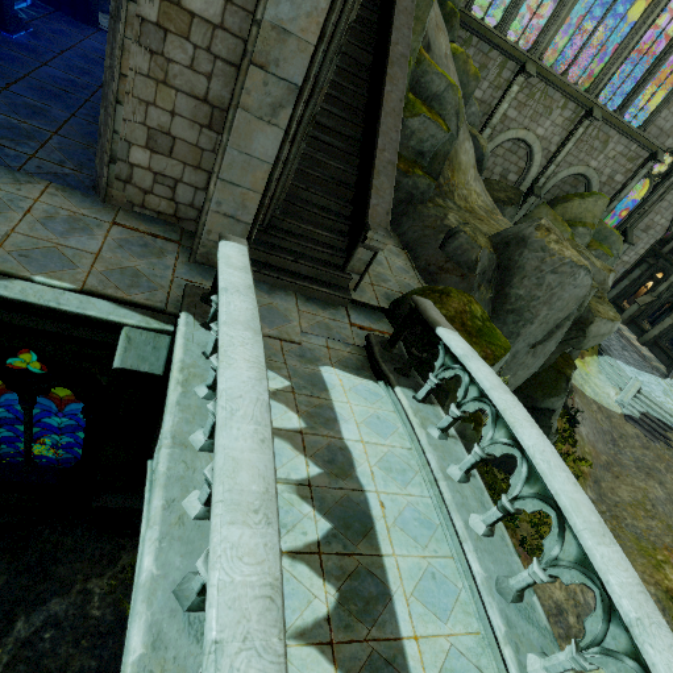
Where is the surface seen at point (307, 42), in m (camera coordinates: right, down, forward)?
(-0.37, -3.68, 5.49)

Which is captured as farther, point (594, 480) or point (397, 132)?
point (594, 480)

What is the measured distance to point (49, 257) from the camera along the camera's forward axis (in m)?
5.88

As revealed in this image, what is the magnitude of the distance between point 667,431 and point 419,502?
1077 inches

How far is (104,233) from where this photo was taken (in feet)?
22.3

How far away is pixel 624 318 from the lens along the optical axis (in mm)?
34510

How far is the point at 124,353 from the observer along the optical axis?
5.62 meters

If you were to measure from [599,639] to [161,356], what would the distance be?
18.4ft

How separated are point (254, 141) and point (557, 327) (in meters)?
9.76

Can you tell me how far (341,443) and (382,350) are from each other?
2451 millimetres

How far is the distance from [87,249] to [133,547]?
6.25 m

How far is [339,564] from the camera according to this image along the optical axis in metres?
3.91

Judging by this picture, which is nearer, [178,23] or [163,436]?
[163,436]

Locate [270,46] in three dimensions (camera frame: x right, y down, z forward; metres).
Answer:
(-0.83, -3.61, 5.46)

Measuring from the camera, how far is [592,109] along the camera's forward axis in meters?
22.6

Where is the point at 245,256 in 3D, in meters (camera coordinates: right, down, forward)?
(-1.12, -0.98, 5.24)

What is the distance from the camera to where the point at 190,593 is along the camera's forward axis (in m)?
2.88

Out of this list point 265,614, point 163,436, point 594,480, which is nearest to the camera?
point 265,614

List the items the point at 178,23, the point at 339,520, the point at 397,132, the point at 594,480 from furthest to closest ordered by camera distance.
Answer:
the point at 594,480, the point at 397,132, the point at 178,23, the point at 339,520

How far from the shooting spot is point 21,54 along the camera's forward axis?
10331 millimetres

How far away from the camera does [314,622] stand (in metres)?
3.43

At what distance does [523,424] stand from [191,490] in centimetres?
335
